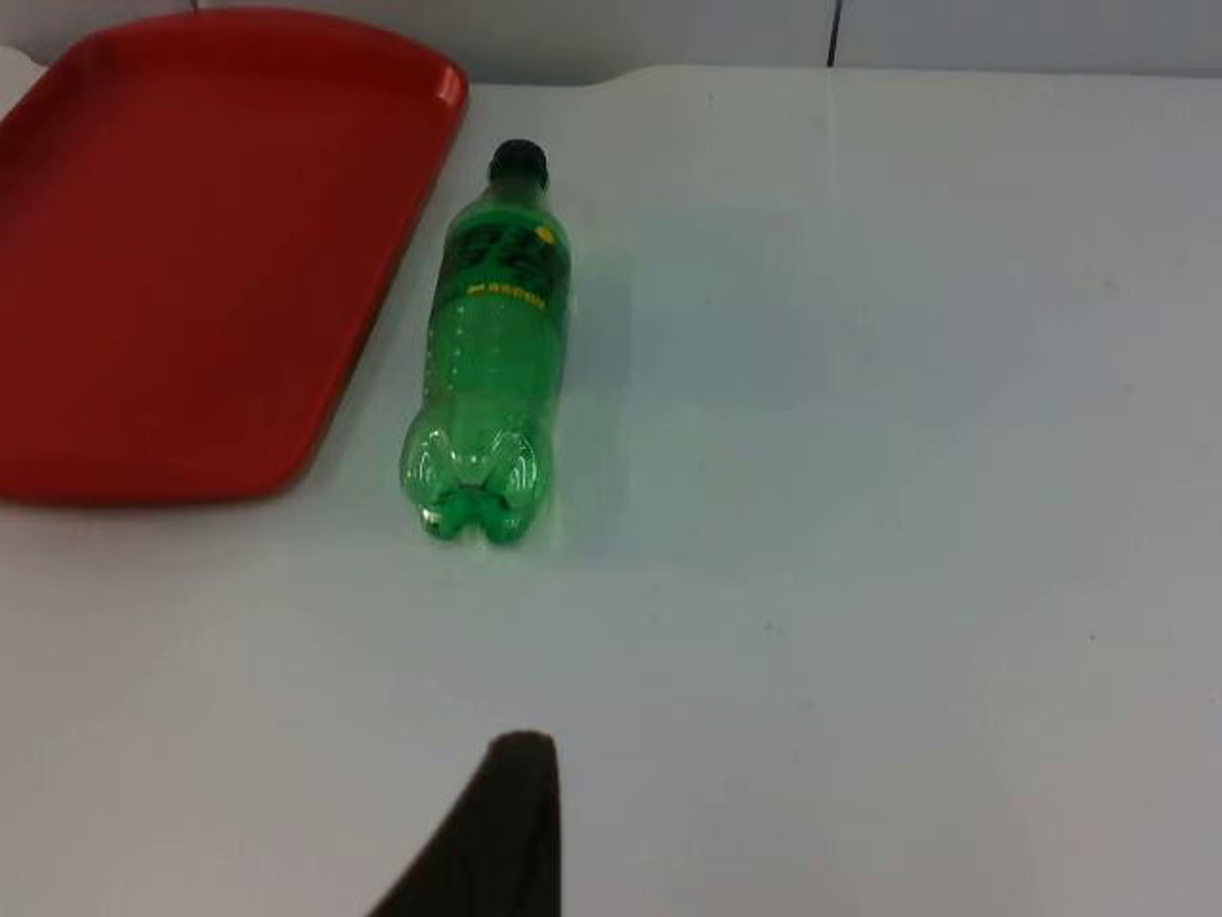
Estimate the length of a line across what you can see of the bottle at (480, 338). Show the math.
Actual span ≈ 5.9 cm
Edges: (429, 333), (562, 347)
Span in the image = √((562 − 429)² + (347 − 333)²) = 134 px
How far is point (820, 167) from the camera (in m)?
0.661
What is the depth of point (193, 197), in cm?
64.1
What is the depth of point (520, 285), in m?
0.512
